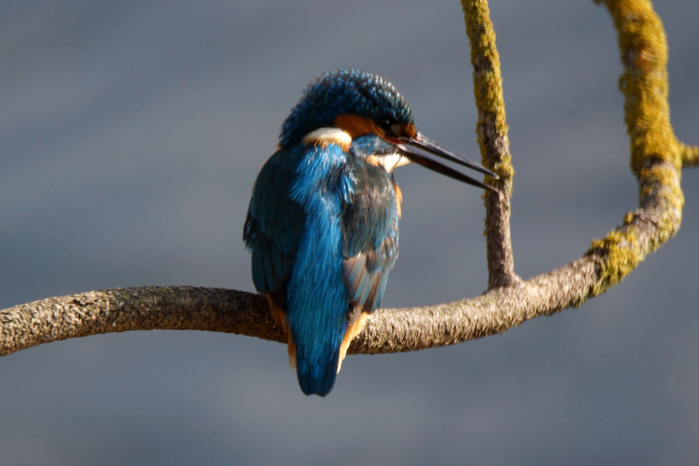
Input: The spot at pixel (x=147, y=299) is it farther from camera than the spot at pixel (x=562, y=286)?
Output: No.
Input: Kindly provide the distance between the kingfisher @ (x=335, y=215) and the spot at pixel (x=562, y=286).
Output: 102 mm.
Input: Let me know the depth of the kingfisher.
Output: 382 mm.
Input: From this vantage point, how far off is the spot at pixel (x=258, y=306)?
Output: 373 mm.
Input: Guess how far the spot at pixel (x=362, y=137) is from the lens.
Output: 414 mm.
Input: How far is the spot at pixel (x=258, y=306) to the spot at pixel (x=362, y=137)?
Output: 85 mm.
